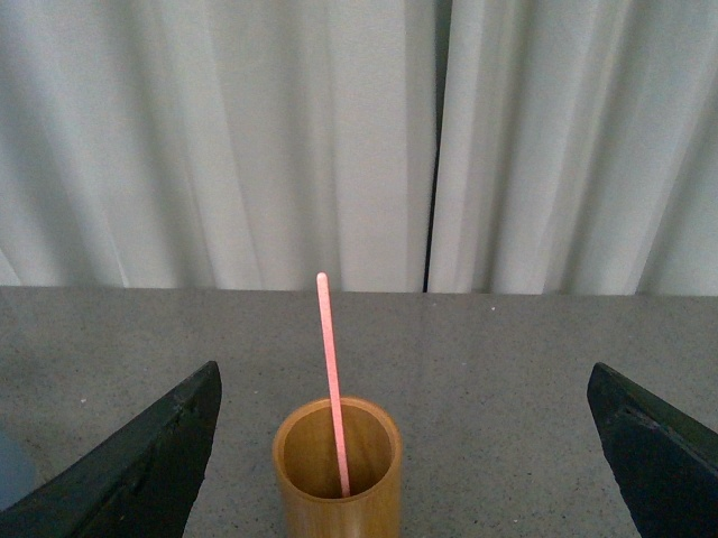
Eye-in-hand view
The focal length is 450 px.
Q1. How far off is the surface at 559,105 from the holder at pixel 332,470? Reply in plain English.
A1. The distance is about 48.0 centimetres.

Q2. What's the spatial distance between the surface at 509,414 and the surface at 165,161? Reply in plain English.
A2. I get 54.7 centimetres.

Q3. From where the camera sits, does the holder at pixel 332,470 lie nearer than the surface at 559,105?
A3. yes

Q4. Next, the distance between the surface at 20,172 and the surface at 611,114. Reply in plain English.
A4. About 80.5 centimetres, straight-line.

